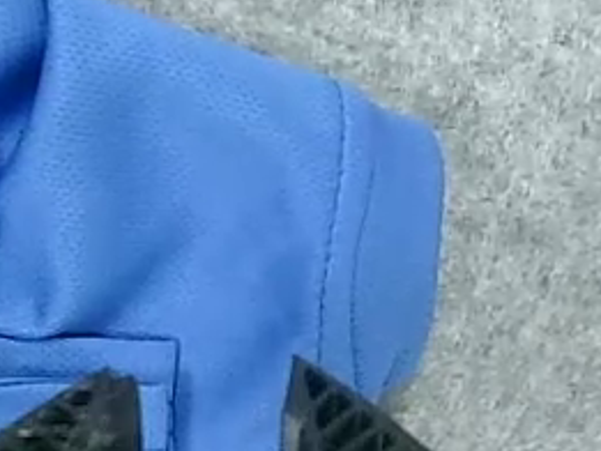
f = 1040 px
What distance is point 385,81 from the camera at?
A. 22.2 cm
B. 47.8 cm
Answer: A
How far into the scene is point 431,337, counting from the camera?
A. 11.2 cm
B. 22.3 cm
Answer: B
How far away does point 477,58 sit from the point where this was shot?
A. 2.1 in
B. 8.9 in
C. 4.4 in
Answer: B
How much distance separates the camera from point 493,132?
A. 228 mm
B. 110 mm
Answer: A
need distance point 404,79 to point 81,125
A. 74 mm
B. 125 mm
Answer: A
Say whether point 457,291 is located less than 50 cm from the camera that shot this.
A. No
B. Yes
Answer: B
